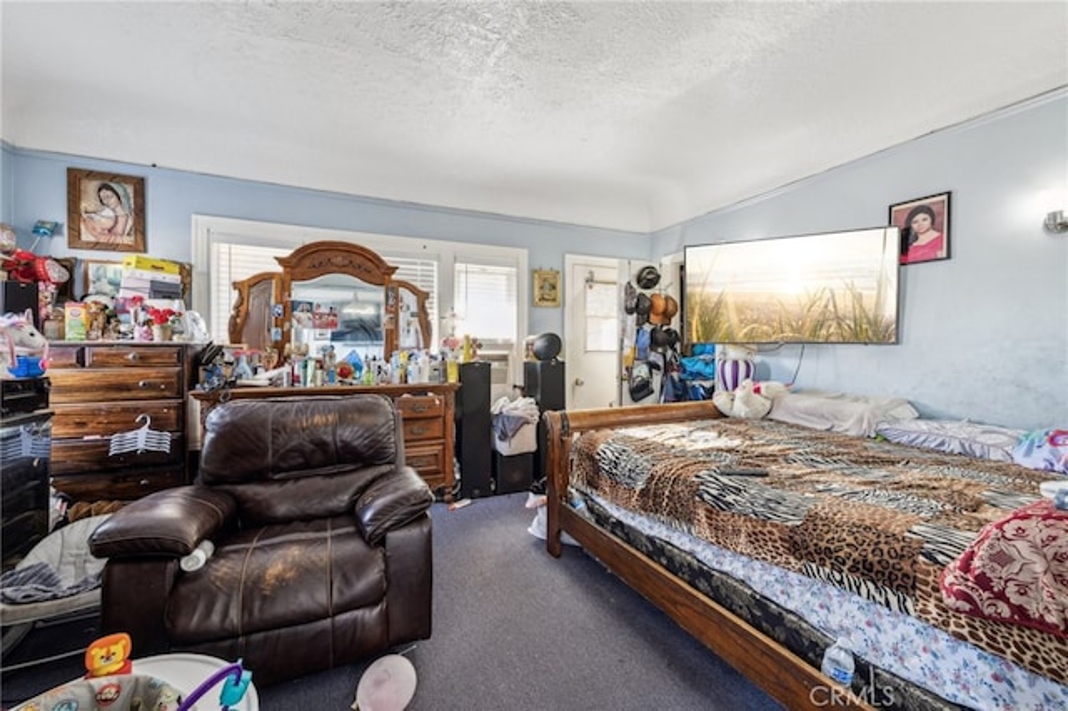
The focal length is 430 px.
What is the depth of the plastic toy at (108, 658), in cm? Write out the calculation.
Endpoints: (84, 655), (130, 655)
Actual size ≈ 10.7 cm
Size in the image = 130 - 84 = 46 px
Depth = focal length * actual size / size in the image = 430 * 10.7 / 46 = 100.0 cm
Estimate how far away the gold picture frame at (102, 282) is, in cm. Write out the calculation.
Endpoints: (82, 279), (121, 279)
Actual size ≈ 27.6 cm
Size in the image = 121 - 82 = 39 px
Depth = focal length * actual size / size in the image = 430 * 27.6 / 39 = 304.3 cm
